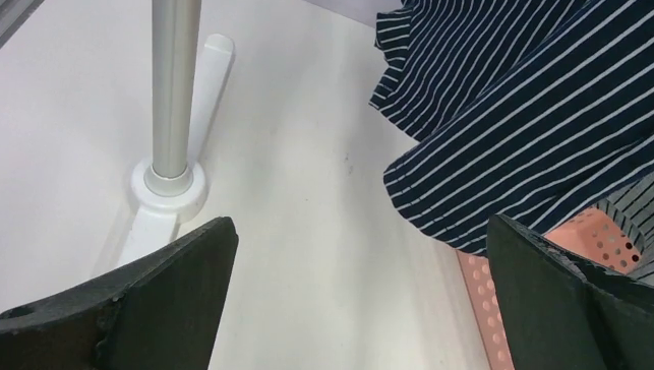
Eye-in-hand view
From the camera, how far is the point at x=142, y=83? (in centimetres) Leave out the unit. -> 43.1
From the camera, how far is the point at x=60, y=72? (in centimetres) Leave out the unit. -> 41.2
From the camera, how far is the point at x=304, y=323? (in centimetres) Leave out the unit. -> 36.1
